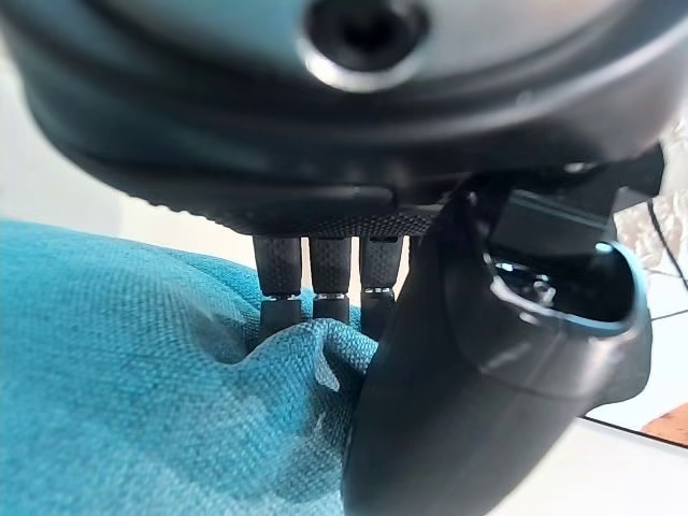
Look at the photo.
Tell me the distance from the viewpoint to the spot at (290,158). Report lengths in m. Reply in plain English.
Approximately 0.063 metres.
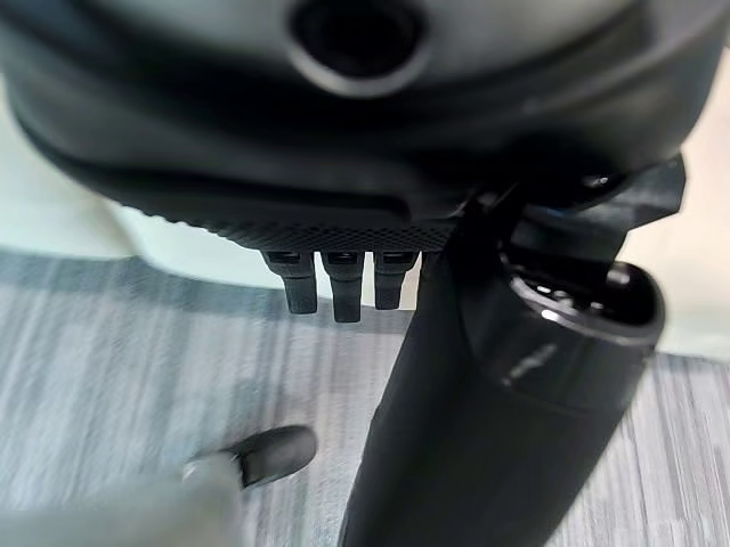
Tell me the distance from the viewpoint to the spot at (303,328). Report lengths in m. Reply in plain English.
Approximately 0.608 metres.
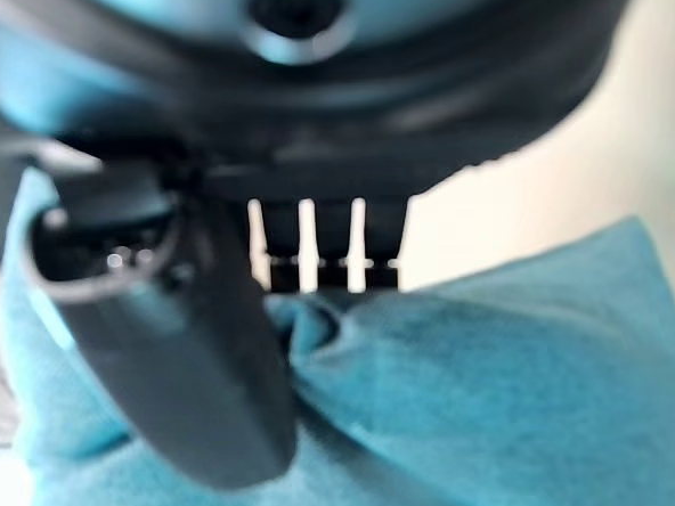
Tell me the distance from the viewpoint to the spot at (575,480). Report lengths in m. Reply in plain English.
Approximately 0.116 metres.
